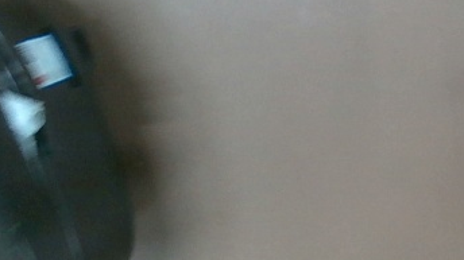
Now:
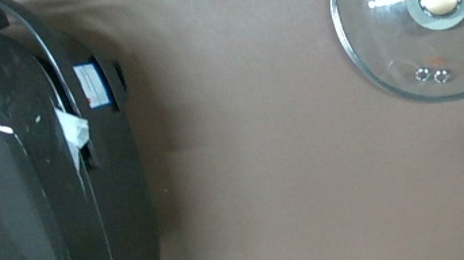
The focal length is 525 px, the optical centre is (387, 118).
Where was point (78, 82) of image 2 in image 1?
[31, 58]
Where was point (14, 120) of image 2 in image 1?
out of view
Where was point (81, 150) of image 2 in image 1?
[36, 135]
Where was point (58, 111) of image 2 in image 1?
[7, 93]
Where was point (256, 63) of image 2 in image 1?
[231, 33]
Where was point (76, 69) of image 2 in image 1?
[28, 43]
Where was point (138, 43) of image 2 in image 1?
[101, 8]
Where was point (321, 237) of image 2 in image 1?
[303, 216]
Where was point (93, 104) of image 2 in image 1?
[49, 81]
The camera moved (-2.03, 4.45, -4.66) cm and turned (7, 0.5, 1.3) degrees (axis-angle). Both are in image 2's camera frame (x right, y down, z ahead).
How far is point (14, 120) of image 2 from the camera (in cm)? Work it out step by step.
In image 1: out of view, so can't triangulate
Depth by eye ~ 44.1 cm
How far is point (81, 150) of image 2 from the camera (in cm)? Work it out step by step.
In image 1: (36, 135)
Lens distortion: small
Without the rotation = (36, 135) rotated by (-7, -0.5, -1.3) degrees = (26, 208)
Disparity in y = 208 - 150 = 58 px
Pixels from centre = 208 - 118 = 90 px
Depth = (focal length * move down - pixels from centre * move ahead) / disparity = (525 * 4.45 - 90 * (-4.66)) / 58 = (2336.25 - (-419.4)) / 58 = 2755.65 / 58 = 47.5 cm
